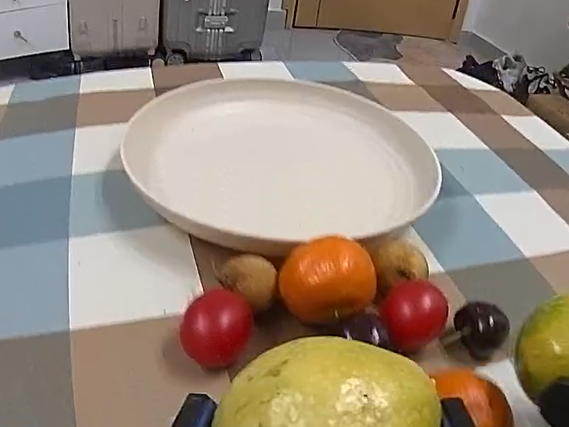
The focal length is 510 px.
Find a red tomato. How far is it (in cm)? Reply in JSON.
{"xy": [216, 320], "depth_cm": 19.2}
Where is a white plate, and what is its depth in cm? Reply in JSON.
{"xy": [266, 168], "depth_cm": 31.7}
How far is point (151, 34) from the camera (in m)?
1.417
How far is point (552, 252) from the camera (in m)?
0.310
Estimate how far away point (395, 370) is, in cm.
10.7
